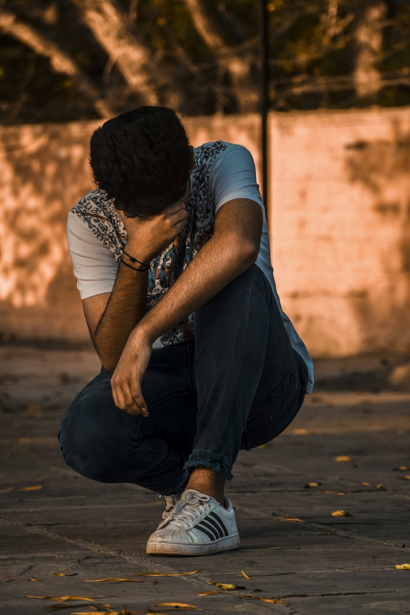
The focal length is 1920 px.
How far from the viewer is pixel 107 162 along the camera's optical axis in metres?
5.03

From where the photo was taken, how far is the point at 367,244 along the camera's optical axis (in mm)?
18044

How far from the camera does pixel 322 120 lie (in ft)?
60.7

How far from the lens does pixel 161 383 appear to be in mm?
5481

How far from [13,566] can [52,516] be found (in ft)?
4.47

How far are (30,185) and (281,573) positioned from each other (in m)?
17.8

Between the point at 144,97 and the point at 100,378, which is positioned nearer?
the point at 100,378

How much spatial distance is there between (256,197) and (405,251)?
1245 centimetres

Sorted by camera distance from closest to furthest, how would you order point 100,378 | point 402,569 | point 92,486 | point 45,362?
1. point 402,569
2. point 100,378
3. point 92,486
4. point 45,362

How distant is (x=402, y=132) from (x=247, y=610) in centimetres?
1399

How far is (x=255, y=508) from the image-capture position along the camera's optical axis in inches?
255

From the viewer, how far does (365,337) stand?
59.3 feet

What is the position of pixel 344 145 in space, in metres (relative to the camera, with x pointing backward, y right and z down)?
(-18.32, 1.33, -1.55)

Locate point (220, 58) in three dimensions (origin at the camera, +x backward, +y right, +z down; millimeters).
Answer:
(-23484, 185, -3055)

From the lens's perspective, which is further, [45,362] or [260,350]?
[45,362]

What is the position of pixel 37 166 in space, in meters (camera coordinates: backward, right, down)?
(-22.16, -1.93, -1.63)

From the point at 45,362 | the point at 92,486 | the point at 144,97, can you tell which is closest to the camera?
the point at 92,486

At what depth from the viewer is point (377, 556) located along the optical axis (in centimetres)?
504

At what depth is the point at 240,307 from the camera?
520 centimetres

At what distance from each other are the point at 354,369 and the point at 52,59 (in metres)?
9.55

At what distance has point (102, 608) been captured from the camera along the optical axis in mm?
4136

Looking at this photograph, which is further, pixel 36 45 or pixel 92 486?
pixel 36 45

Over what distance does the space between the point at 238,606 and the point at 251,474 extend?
3751 mm
